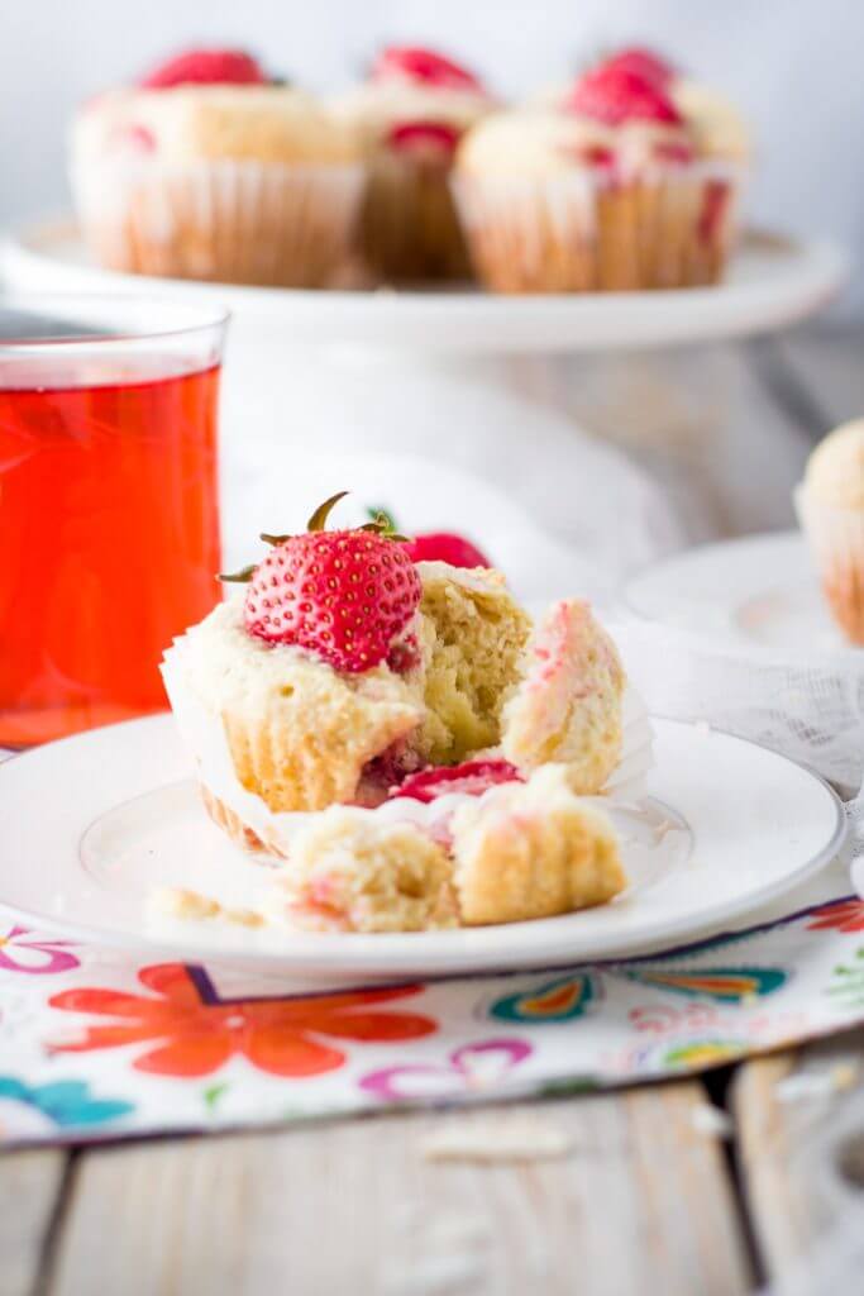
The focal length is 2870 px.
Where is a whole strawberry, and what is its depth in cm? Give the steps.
Position in the image: (333, 592)
Edges: (233, 579), (420, 594)
Size in the image = sqrt((420 - 233)^2 + (594 - 579)^2) = 188 px
Actual size ≈ 3.0 cm
Distance from the camera = focal length * actual size / size in the image = 2870 * 3.0 / 188 = 45.8 cm
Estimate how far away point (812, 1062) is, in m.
0.406
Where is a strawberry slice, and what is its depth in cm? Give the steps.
Position in the image: (457, 780)
Edges: (390, 794), (518, 770)
Size in the image = sqrt((518 - 390)^2 + (794 - 770)^2) = 130 px
Actual size ≈ 2.0 cm
Distance from the camera = focal length * actual size / size in the image = 2870 * 2.0 / 130 = 44.2 cm
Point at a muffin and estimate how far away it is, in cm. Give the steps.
Position in the image: (404, 735)
Edges: (186, 634), (614, 841)
Size in the image = sqrt((614 - 186)^2 + (841 - 634)^2) = 475 px
Actual size ≈ 7.6 cm
Distance from the camera = focal length * actual size / size in the image = 2870 * 7.6 / 475 = 45.9 cm
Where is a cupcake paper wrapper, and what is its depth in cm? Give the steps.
Position in the image: (399, 809)
Edges: (197, 766), (644, 777)
Size in the image = sqrt((644 - 197)^2 + (777 - 766)^2) = 447 px
Actual size ≈ 7.3 cm
Distance from the camera = focal length * actual size / size in the image = 2870 * 7.3 / 447 = 46.9 cm
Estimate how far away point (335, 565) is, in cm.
46.1
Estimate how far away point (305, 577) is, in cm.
46.3
